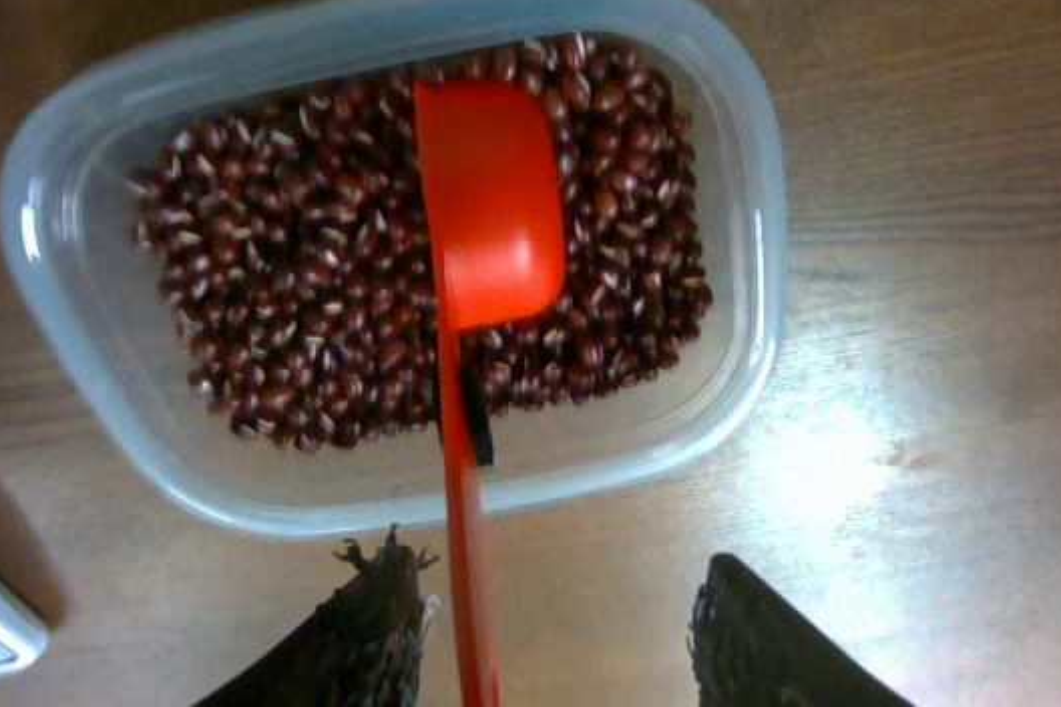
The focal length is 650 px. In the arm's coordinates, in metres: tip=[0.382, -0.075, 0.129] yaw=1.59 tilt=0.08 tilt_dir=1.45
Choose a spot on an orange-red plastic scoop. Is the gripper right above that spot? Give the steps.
Orange-red plastic scoop: pixel (489, 181)
Going straight down, the gripper lands at: (543, 337)
Gap right in the image ≈ -0.011 m
Gap up in the image ≈ 0.045 m
Image right, in the arm's axes = (cos(yaw), sin(yaw)) = (cos(1.59), sin(1.59)) = (-0.019, 1.000)
Image up, in the arm's axes = (-sin(yaw), cos(yaw)) = (-1.000, -0.019)
Move = gap right · image right + gap up · image up = -0.011 · (-0.019, 1.000) + 0.045 · (-1.000, -0.019) = (-0.045, -0.012) m
Target = tip + move = (0.382, -0.075) + (-0.045, -0.012) = (0.337, -0.087) m
Distance to move = √((-0.045)² + (-0.012)²) = 0.047 m
Lined up (within 0.02 m)? 0.047 ≥ 0.02, so no
